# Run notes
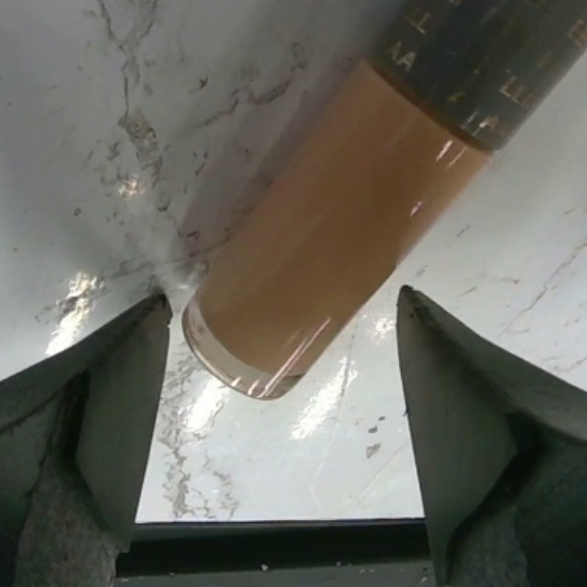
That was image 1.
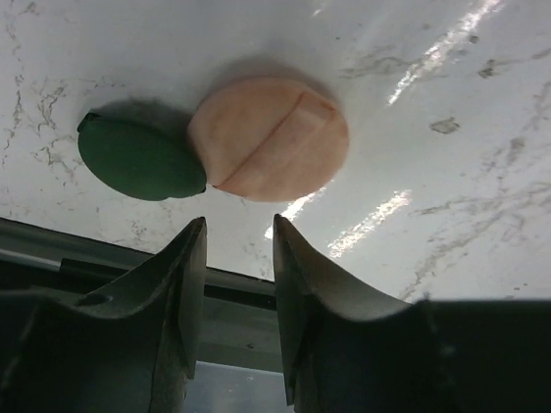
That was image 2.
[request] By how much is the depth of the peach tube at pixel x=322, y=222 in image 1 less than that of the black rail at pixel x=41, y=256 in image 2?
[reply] 9.8 cm
